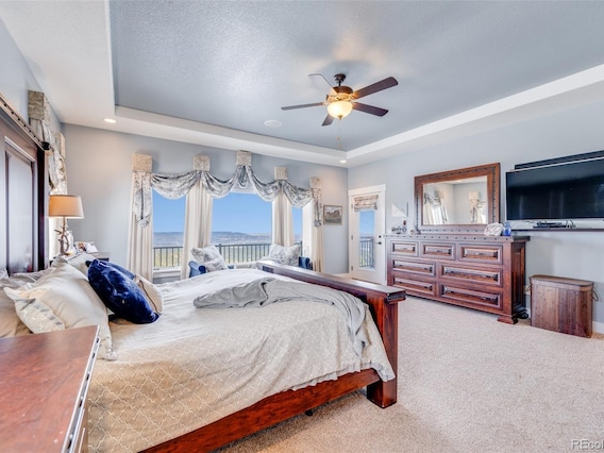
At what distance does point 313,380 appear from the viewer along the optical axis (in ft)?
5.87

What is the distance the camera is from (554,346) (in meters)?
3.07

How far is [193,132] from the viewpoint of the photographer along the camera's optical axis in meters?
4.41

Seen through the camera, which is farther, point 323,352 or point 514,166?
point 514,166

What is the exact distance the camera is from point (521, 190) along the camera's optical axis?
4.06 metres

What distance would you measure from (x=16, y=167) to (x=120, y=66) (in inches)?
61.7

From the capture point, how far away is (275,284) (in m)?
2.24

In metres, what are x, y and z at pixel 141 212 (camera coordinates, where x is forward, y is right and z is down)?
(4.45, -2.42, -0.22)

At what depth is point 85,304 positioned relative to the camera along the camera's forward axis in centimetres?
143

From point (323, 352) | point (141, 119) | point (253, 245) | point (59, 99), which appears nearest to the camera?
point (323, 352)

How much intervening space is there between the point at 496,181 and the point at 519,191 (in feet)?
1.24

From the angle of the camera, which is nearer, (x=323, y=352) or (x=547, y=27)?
(x=323, y=352)

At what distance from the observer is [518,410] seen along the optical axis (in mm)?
2020

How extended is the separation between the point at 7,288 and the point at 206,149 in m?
4.28

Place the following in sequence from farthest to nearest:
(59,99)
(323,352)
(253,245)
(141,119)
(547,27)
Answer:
(253,245), (141,119), (59,99), (547,27), (323,352)

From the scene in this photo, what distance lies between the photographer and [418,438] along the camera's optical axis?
5.77ft

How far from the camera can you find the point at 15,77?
7.41 feet

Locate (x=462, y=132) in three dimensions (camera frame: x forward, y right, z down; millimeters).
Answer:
(4524, 2432, -1433)

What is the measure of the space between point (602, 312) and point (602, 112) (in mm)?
2306

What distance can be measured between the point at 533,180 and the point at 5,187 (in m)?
5.32

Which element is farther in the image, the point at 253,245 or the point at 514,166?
the point at 253,245

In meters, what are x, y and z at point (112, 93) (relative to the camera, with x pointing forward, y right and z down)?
(3.17, -2.05, -1.44)

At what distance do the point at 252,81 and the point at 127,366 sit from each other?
2.93m
